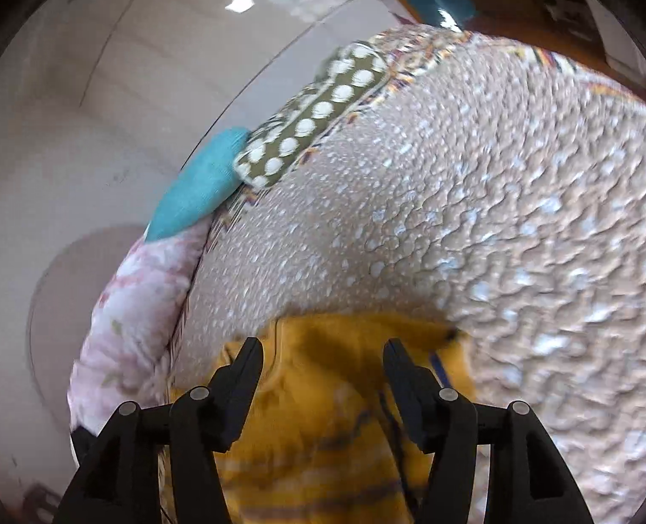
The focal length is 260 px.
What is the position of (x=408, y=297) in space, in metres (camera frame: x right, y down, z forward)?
(0.068, 0.028, 0.195)

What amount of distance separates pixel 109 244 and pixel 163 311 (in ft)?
4.076

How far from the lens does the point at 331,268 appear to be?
281 mm

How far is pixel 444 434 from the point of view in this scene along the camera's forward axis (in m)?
0.053

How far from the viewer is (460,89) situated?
267 millimetres

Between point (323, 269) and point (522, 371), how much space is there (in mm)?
222

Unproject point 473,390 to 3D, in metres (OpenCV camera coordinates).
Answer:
(0.092, 0.077, 0.124)

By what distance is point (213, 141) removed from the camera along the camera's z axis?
1.866 ft

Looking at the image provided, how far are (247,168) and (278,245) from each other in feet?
0.813

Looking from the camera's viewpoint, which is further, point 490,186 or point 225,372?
point 490,186

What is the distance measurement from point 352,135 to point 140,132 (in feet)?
7.130

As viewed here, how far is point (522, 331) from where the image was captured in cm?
12.0

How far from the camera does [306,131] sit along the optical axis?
481 millimetres

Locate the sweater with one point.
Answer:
[327,428]

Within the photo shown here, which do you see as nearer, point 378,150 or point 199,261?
point 378,150

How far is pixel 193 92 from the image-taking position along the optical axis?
1452 millimetres

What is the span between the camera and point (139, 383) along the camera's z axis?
1.455 ft

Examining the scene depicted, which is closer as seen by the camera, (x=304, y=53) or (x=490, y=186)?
(x=490, y=186)
